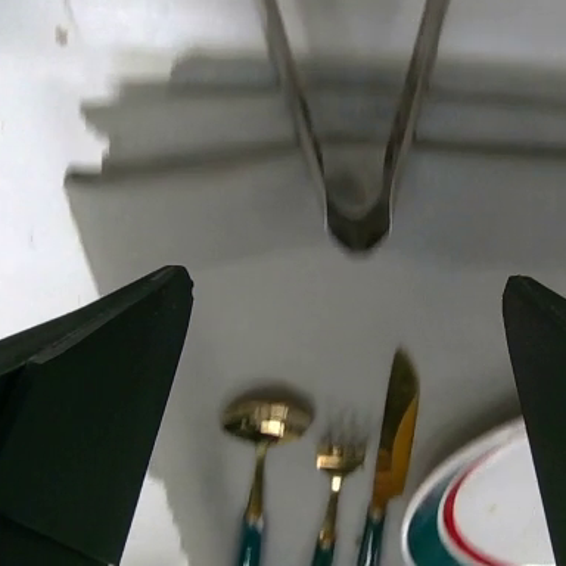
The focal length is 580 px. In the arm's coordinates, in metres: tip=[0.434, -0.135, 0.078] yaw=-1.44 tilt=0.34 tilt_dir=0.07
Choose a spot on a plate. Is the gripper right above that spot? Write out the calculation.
Plate: pixel (476, 513)
Where the gripper would land: (346, 195)
Gap right in the picture ≈ 0.064 m
Gap up in the picture ≈ -0.193 m
Picture right, in the arm's axes = (cos(yaw), sin(yaw)) = (cos(-1.44), sin(-1.44)) = (0.130, -0.991)
Picture up, in the arm's axes = (-sin(yaw), cos(yaw)) = (0.991, 0.130)
Move = gap right × picture right + gap up × picture up = 0.064 × (0.130, -0.991) + (-0.193) × (0.991, 0.130) = (-0.183, -0.089) m
New position = tip + move = (0.434, -0.135) + (-0.183, -0.089) = (0.251, -0.224) m
Length of the move = √((-0.183)² + (-0.089)²) = 0.203 m
Lined up (within 0.02 m)? 0.203 ≥ 0.02, so no
